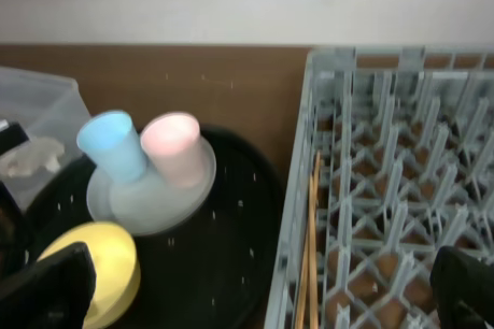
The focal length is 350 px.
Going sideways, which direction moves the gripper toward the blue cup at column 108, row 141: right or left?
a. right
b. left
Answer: b
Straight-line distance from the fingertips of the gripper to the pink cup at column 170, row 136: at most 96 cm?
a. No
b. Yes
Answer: b
